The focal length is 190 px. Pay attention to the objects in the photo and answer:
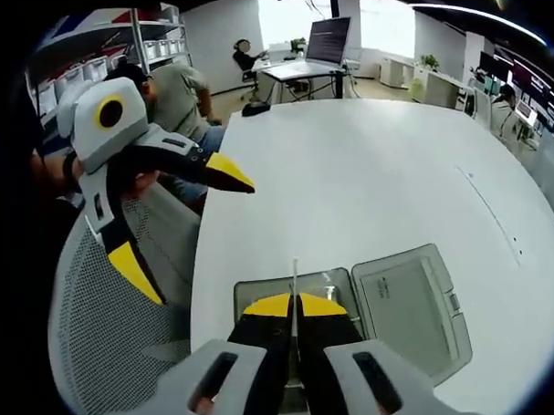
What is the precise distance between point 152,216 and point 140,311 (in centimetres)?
13.3

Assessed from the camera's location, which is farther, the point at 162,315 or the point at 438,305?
the point at 162,315

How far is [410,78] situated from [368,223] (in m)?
4.731

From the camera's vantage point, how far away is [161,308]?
196mm

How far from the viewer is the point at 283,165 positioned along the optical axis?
1.239 ft

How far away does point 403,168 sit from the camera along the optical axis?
329 millimetres

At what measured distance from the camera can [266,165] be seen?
0.385m

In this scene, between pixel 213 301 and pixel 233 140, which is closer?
pixel 213 301

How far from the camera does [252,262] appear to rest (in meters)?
0.248

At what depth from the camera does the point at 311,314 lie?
83 mm

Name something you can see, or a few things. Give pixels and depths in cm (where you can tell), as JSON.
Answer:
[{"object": "grey mesh chair", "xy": [109, 351]}, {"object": "divider", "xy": [294, 280]}, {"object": "box", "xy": [263, 290], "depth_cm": 17.8}, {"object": "person", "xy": [178, 91]}]

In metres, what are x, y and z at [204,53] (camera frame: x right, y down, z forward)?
(-1.639, -3.361, 2.986)

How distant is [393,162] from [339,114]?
0.270 metres

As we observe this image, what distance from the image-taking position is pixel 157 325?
7.09 inches

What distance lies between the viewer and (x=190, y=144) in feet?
0.530

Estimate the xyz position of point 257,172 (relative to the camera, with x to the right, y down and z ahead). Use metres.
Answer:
(-0.038, -0.068, 0.373)

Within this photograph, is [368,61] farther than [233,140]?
Yes

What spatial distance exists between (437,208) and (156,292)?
0.394 metres
